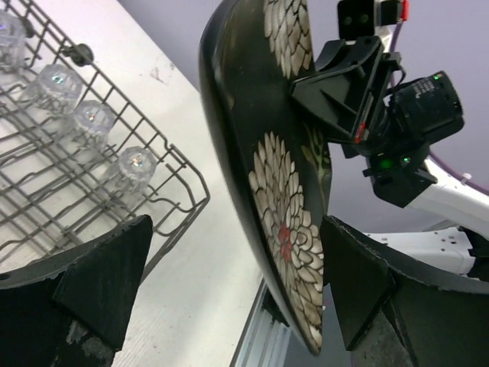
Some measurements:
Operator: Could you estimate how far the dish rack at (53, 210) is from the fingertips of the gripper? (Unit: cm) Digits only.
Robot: 32.4
